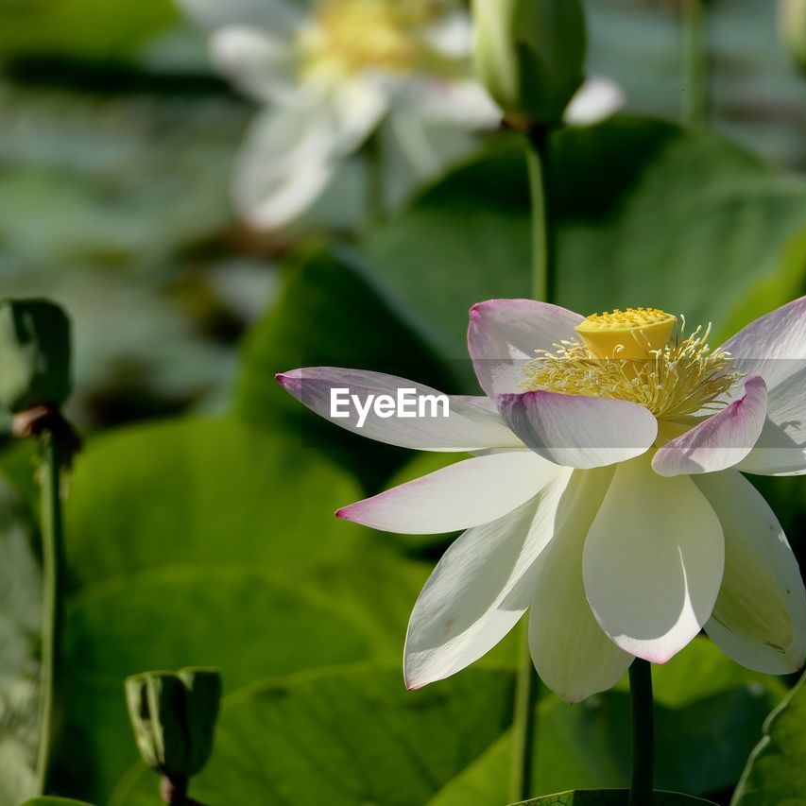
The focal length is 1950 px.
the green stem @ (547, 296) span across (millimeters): 8
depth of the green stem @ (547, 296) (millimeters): 731
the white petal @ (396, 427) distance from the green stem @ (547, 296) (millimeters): 175
